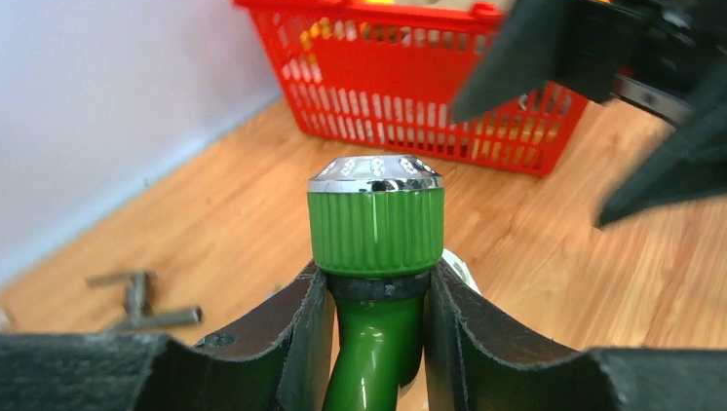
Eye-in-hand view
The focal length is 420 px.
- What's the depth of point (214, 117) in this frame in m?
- Approx. 0.699 meters.
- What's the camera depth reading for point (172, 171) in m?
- Approx. 0.651 meters.
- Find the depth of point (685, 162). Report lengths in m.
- Approx. 0.151 meters.
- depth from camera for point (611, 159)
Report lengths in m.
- Approx. 0.584 meters.
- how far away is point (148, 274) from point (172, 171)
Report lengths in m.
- Approx. 0.202 meters.
